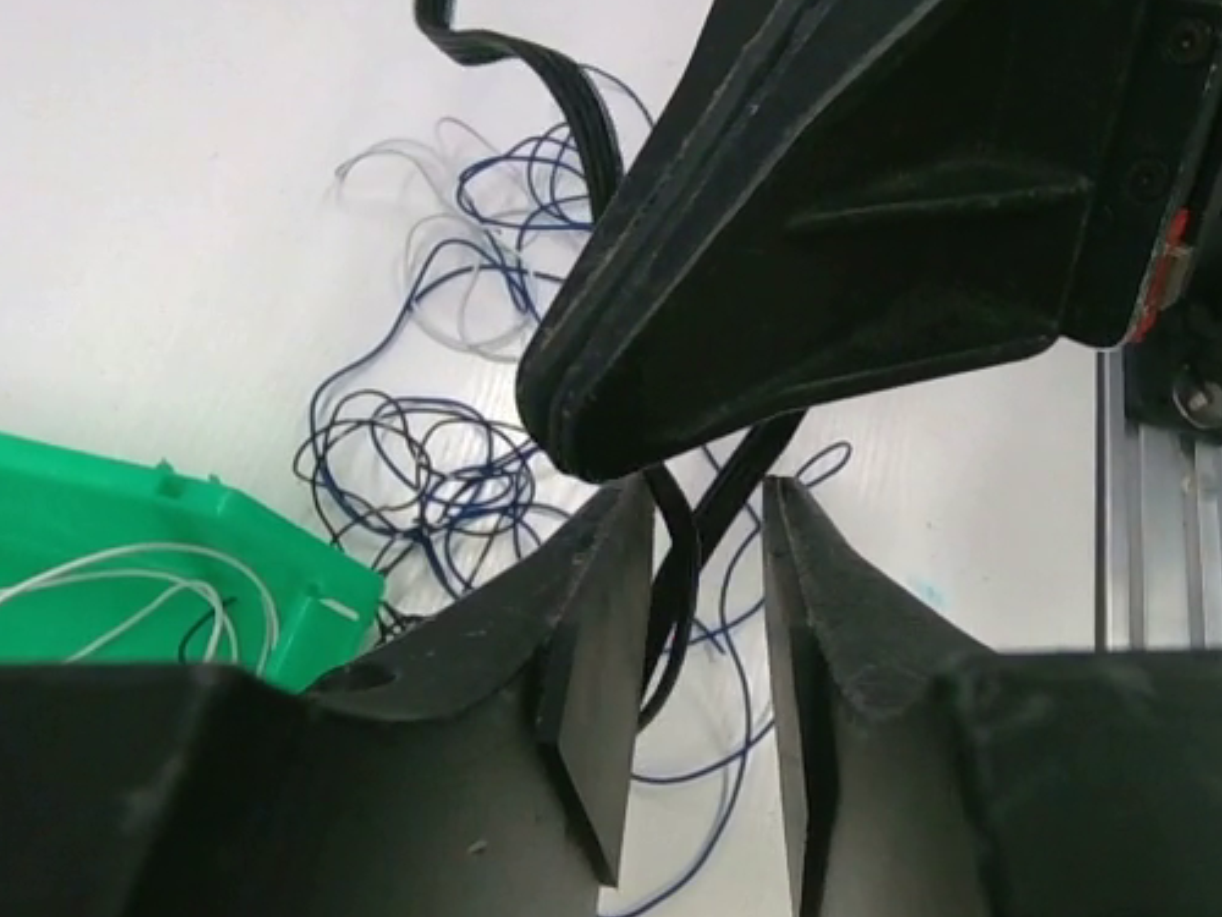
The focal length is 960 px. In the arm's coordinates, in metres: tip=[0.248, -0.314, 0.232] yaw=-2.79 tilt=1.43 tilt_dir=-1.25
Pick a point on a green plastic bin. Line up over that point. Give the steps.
Green plastic bin: pixel (37, 507)
Where the gripper would land: (705, 489)
Offset right in the image ~ -0.171 m
Offset up in the image ~ 0.050 m
Image right, in the arm's axes = (cos(yaw), sin(yaw)) = (cos(-2.79), sin(-2.79)) = (-0.939, -0.344)
Image up, in the arm's axes = (-sin(yaw), cos(yaw)) = (0.344, -0.939)
Move = offset right * image right + offset up * image up = -0.171 * (-0.939, -0.344) + 0.050 * (0.344, -0.939) = (0.178, 0.012) m
New position = tip + move = (0.248, -0.314) + (0.178, 0.012) = (0.426, -0.302) m
Length of the move = sqrt(0.178**2 + 0.012**2) = 0.178 m
Lined up already (within 0.02 m)? 0.178 >= 0.02, so no
